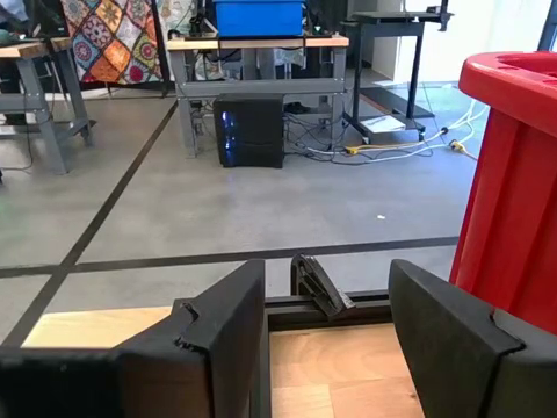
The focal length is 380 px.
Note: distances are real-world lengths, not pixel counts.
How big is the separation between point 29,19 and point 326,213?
2.426m

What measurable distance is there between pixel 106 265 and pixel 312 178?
135.1cm

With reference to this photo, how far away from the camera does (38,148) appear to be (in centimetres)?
296.1

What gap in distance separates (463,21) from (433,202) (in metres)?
3.631

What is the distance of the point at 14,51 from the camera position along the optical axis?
2269 mm

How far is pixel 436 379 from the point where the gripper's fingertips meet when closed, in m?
0.040

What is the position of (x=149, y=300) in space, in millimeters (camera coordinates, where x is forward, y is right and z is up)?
(1544, -524, -371)

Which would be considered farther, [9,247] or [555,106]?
[9,247]

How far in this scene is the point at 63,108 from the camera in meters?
3.086

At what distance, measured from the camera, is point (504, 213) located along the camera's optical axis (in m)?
0.231

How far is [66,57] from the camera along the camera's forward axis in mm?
2836

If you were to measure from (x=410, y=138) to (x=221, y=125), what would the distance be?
1535 millimetres

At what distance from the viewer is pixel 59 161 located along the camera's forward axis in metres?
2.645

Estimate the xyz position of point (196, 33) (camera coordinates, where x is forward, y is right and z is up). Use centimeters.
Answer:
(266.1, -57.0, 123.3)

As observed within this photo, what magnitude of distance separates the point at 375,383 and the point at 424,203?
206.7cm

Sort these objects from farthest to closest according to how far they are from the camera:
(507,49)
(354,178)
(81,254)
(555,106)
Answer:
1. (507,49)
2. (354,178)
3. (81,254)
4. (555,106)

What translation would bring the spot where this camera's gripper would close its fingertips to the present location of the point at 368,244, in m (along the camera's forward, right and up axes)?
(1.723, 0.429, -0.154)

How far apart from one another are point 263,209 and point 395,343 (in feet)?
6.165

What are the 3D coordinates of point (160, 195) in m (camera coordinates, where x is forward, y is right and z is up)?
(2.344, -0.721, 0.082)

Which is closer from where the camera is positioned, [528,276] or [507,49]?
[528,276]

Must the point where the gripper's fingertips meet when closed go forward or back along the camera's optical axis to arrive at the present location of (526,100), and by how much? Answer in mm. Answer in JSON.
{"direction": "forward", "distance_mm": 76}

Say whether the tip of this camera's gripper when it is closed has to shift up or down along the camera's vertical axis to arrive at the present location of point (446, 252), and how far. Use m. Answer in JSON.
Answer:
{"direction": "down", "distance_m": 0.188}

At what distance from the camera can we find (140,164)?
110.02 inches

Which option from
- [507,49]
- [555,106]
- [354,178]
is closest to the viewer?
[555,106]

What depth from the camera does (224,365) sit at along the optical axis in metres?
0.064

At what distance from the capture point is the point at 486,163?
9.48 inches
